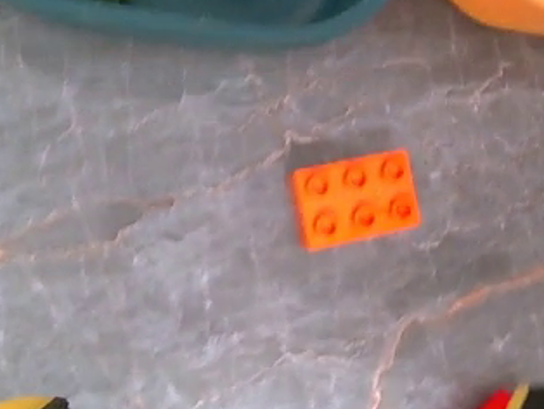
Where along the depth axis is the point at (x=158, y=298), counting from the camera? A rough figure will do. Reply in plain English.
Looking through the camera, the point at (x=158, y=298) is about 28 cm away.
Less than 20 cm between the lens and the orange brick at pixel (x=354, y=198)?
No
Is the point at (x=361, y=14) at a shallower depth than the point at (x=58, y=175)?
Yes
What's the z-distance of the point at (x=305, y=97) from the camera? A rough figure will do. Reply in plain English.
The point at (x=305, y=97) is at a depth of 29 cm.
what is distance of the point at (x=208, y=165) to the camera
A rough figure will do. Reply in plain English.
Along the camera's viewing axis, the point at (x=208, y=165) is 28 cm out.
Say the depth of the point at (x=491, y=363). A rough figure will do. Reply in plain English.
The depth of the point at (x=491, y=363) is 30 cm.
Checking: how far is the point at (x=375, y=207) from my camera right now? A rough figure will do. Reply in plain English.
The point at (x=375, y=207) sits 27 cm from the camera.
